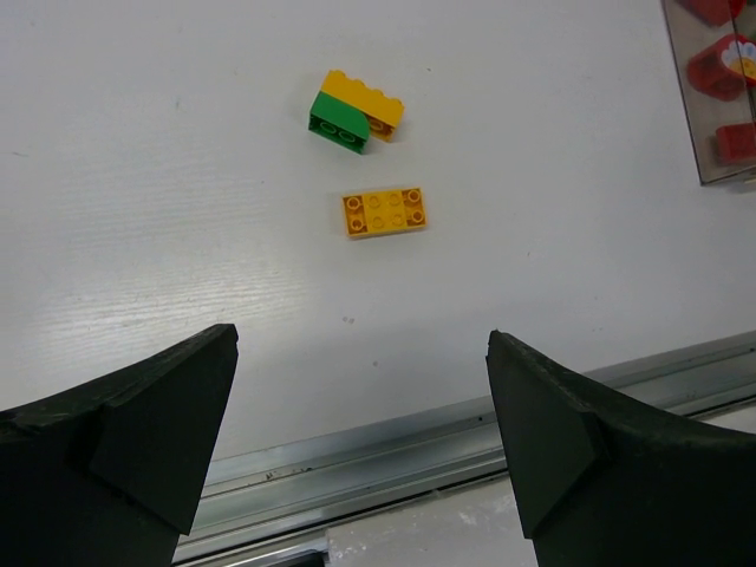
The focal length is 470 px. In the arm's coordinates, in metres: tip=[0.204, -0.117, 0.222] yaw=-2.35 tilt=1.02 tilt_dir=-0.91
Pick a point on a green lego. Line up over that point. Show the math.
Green lego: pixel (337, 121)
Spot straight below the gripper: (314, 341)
Offset right in the image ≈ 0.010 m
Offset up in the image ≈ 0.162 m
Image right, in the arm's axes = (cos(yaw), sin(yaw)) = (cos(-2.35), sin(-2.35)) = (-0.703, -0.711)
Image up, in the arm's axes = (-sin(yaw), cos(yaw)) = (0.711, -0.703)
Move = offset right × image right + offset up × image up = 0.010 × (-0.703, -0.711) + 0.162 × (0.711, -0.703) = (0.108, -0.121) m
New position = tip + move = (0.204, -0.117) + (0.108, -0.121) = (0.312, -0.238) m
Length of the move = √(0.108² + (-0.121)²) = 0.162 m
Already lined up (within 0.02 m)? 0.162 ≥ 0.02, so no
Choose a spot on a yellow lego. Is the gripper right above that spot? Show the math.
Yellow lego: pixel (384, 111)
Spot straight below the gripper: (314, 341)
Offset right in the image ≈ 0.046 m
Offset up in the image ≈ 0.173 m
Image right, in the arm's axes = (cos(yaw), sin(yaw)) = (cos(-2.35), sin(-2.35)) = (-0.703, -0.711)
Image up, in the arm's axes = (-sin(yaw), cos(yaw)) = (0.711, -0.703)
Move = offset right × image right + offset up × image up = 0.046 × (-0.703, -0.711) + 0.173 × (0.711, -0.703) = (0.091, -0.154) m
New position = tip + move = (0.204, -0.117) + (0.091, -0.154) = (0.295, -0.271) m
Length of the move = √(0.091² + (-0.154)²) = 0.179 m
Lined up (within 0.02 m)? 0.179 ≥ 0.02, so no
